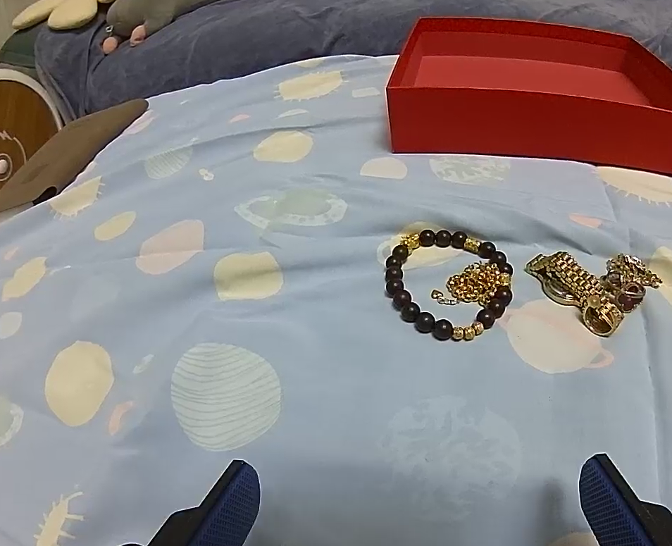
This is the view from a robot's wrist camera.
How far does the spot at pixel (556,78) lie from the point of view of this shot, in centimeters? 37.2 centimeters.
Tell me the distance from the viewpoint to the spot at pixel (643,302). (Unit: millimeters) 168 millimeters.
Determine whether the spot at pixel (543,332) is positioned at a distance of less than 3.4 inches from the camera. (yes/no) No.
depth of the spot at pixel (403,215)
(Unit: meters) 0.226 meters.
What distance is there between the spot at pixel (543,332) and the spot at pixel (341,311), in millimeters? 88 millimeters.
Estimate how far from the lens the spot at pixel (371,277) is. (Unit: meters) 0.205 meters.
